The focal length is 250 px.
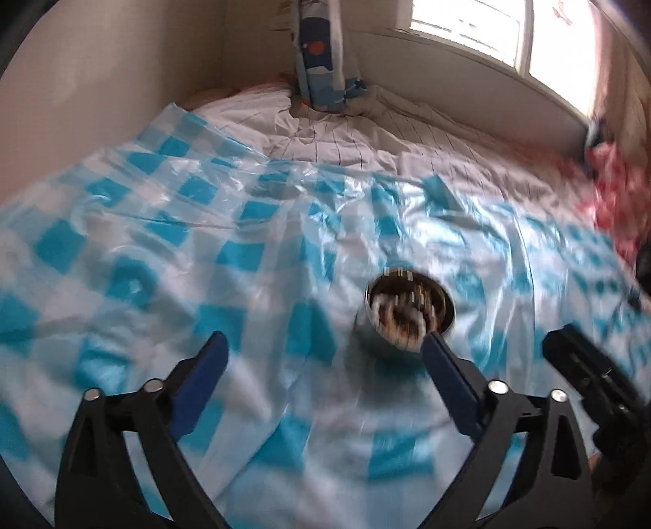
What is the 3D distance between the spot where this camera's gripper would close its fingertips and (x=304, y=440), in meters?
0.118

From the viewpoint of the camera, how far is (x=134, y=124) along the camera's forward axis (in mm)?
494

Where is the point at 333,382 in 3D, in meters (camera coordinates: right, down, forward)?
(0.009, 0.106, 0.211)

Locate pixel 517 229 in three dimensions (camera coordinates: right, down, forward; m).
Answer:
(0.393, -0.072, 0.393)

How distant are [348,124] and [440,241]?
23.08 inches

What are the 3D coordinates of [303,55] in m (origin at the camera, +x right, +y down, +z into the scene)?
(-0.067, -0.704, 0.620)

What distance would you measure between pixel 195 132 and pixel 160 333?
0.413m

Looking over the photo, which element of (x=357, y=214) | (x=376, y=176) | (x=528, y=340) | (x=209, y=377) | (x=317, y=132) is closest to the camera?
(x=209, y=377)

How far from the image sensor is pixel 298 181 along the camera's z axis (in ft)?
1.475

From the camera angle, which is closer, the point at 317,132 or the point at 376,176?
the point at 376,176

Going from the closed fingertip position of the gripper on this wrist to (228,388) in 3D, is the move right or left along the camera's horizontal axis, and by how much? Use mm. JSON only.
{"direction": "left", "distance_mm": 82}

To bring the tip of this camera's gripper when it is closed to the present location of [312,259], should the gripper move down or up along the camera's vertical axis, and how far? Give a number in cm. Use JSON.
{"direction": "up", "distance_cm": 4.2}

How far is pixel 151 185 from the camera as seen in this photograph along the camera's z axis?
0.296 metres

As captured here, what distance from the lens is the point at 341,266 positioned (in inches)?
12.38

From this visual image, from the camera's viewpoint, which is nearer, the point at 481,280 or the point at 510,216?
the point at 481,280

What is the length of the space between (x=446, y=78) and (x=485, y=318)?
39.47 inches

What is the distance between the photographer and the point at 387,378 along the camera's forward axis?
0.220m

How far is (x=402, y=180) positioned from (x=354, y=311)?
0.367m

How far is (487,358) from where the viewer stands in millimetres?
222

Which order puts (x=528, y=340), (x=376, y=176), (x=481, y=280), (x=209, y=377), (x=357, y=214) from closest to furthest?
(x=209, y=377) < (x=528, y=340) < (x=481, y=280) < (x=357, y=214) < (x=376, y=176)

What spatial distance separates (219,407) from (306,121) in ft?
2.541

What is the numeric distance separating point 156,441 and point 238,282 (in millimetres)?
241

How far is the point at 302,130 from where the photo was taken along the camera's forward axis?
65.0 cm

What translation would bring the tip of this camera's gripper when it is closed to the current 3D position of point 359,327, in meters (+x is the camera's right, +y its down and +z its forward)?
(0.037, 0.028, 0.117)

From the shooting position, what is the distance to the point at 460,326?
0.263 m

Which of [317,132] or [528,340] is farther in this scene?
[317,132]

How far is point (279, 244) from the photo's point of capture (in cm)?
32.4
